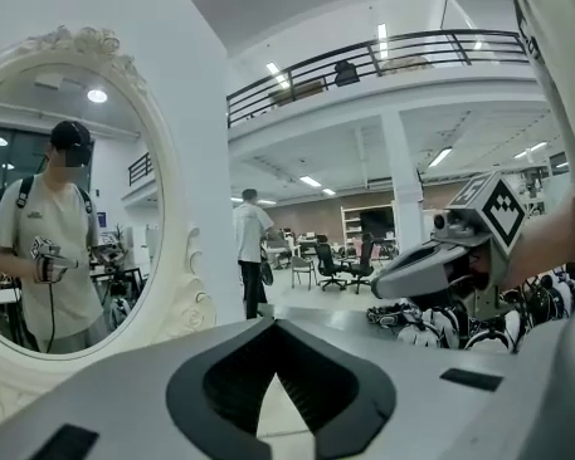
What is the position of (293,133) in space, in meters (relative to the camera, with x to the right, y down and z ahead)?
(0.096, -1.331, 2.436)

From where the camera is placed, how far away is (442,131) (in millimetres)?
2761

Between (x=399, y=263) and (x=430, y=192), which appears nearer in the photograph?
(x=399, y=263)

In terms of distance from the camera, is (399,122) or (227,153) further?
(399,122)

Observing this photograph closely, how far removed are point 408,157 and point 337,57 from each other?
208.0cm

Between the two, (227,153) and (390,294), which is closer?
(390,294)

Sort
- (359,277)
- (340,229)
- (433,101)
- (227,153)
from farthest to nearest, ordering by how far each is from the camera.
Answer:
(340,229), (359,277), (433,101), (227,153)

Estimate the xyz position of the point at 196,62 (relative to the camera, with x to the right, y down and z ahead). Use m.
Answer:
(-0.310, -0.584, 0.479)

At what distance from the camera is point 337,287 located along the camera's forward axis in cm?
393.9

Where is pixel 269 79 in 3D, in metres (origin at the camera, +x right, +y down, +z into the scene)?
(-0.277, -2.569, 2.691)

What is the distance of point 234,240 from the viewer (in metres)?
0.674

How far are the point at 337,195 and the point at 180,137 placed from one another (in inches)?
189.23

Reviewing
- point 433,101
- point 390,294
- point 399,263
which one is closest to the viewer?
point 390,294

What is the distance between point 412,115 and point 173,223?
2.999 m

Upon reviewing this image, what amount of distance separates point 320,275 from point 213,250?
4076 mm

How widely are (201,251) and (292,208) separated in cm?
463.1

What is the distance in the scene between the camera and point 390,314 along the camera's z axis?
5.831 feet

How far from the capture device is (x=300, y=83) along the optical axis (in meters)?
2.508

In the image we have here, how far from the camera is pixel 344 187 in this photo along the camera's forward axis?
4865mm

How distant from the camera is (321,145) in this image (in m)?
3.079

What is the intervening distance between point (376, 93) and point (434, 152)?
8.279 feet

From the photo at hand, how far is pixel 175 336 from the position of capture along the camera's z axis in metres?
0.369

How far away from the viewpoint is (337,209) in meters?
4.877
